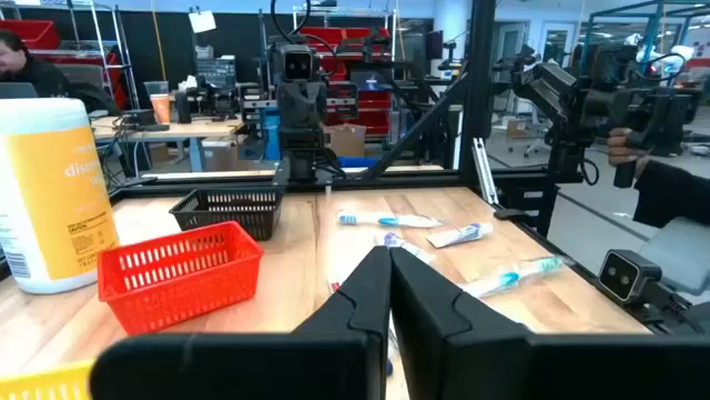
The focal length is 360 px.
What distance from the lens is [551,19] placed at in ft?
11.686

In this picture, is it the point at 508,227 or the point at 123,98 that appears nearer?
the point at 508,227

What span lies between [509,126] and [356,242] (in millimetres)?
4297

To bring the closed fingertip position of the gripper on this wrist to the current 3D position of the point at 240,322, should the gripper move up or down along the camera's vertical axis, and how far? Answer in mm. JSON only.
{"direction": "down", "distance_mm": 104}

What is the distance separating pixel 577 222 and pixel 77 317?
2.638m

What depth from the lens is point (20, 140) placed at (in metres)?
0.358

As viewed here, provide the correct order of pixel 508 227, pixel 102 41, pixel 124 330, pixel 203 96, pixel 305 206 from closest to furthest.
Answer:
pixel 124 330
pixel 508 227
pixel 305 206
pixel 203 96
pixel 102 41

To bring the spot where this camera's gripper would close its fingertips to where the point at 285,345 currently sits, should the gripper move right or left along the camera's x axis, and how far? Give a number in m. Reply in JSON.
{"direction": "left", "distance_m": 0.017}

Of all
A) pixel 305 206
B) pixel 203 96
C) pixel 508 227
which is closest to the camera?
pixel 508 227

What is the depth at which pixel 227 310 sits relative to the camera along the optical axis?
1.270 ft

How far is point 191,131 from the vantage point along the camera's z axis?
2.058m

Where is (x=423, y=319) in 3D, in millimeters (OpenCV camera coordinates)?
(12, 22, 68)

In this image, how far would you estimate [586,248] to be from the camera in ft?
6.667

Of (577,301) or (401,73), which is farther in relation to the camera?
(401,73)

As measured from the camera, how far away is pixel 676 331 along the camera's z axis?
0.341 m

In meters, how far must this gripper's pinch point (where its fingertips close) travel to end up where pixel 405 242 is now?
0.398

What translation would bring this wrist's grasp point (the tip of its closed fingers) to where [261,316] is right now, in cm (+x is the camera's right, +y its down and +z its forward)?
(-11.2, 10.0, 27.0)

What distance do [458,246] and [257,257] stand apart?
11.52 inches

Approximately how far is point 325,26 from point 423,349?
3853mm

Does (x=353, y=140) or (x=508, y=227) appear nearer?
(x=508, y=227)

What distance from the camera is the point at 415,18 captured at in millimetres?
3752

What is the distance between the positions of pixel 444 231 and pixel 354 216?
15.1 centimetres

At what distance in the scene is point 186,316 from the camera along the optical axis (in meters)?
0.372

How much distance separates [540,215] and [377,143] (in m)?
3.515

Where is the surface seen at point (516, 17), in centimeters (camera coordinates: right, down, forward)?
(158.5, -186.1, 356.2)

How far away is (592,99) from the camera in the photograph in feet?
2.119

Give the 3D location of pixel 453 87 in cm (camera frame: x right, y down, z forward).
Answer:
(19.4, -23.7, 73.1)
